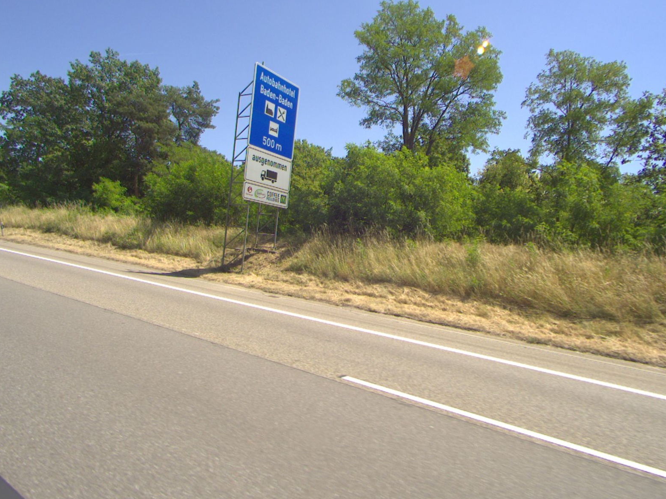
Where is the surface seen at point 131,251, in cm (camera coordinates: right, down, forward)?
(-1180, 14, 2522)

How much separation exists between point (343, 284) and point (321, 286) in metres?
0.92

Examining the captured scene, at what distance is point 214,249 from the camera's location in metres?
22.6

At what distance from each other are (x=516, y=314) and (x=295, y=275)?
9101 millimetres

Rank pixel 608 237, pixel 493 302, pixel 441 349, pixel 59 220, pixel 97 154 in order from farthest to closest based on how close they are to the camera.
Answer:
pixel 97 154 > pixel 59 220 > pixel 608 237 > pixel 493 302 > pixel 441 349

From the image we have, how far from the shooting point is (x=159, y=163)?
146 feet

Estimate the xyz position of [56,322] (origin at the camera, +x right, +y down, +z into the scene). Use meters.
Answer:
(-4.37, 1.12, 6.84)

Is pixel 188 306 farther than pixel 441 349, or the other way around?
pixel 188 306

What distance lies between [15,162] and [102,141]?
68.2ft

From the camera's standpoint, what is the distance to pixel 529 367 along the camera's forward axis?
8.07 metres

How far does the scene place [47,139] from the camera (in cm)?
4119

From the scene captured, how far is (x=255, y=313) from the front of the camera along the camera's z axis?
10.6 meters

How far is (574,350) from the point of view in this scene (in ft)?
34.2

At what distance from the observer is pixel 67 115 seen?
150ft

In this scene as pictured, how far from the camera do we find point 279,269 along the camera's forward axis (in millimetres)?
19171

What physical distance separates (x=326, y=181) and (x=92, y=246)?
54.9ft

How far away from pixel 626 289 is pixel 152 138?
132ft

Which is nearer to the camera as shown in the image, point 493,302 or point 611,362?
point 611,362

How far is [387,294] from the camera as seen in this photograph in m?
15.2

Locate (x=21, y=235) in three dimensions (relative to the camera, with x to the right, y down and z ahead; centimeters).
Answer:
(-2319, -98, 3243)

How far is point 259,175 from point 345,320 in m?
10.6

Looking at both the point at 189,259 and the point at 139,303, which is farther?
the point at 189,259

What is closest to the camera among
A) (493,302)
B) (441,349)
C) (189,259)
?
(441,349)
